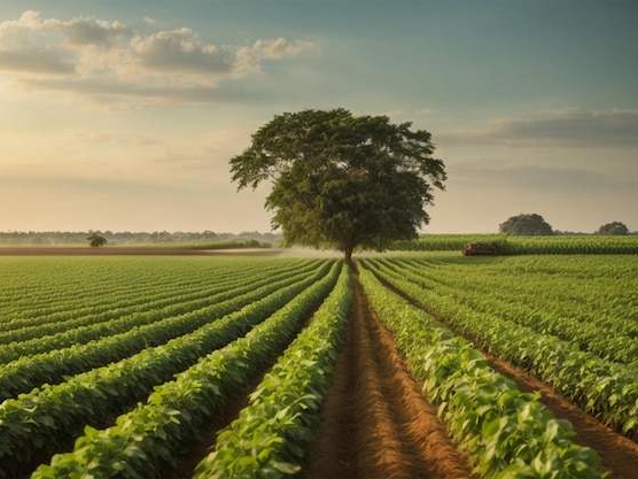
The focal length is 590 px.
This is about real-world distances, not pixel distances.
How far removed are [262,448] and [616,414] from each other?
21.8 feet

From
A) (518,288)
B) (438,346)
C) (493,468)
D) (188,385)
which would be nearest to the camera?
(493,468)

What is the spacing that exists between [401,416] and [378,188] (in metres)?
47.3

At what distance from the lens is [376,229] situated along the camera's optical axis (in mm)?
58260

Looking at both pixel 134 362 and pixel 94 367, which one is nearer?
pixel 134 362

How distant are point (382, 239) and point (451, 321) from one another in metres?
39.6

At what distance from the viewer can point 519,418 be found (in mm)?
6433

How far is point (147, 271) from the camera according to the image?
165ft

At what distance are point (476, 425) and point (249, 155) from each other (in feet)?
185

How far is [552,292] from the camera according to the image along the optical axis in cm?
2930

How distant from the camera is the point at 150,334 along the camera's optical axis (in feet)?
56.3

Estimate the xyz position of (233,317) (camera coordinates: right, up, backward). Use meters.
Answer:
(-2.74, -2.50, -19.06)

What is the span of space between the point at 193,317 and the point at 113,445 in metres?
14.1

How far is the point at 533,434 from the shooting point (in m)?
6.19

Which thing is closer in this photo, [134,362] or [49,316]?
[134,362]

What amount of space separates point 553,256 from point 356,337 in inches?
1935

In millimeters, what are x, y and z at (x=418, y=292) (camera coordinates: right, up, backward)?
(4683, -2489, -27982)

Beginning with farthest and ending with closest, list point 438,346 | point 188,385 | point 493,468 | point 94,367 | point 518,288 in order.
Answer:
point 518,288
point 94,367
point 438,346
point 188,385
point 493,468

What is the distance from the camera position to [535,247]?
7290cm

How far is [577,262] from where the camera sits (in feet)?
173

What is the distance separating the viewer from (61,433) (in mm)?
9242

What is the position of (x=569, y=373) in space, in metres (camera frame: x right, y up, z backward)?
(4.85, -2.59, -11.45)
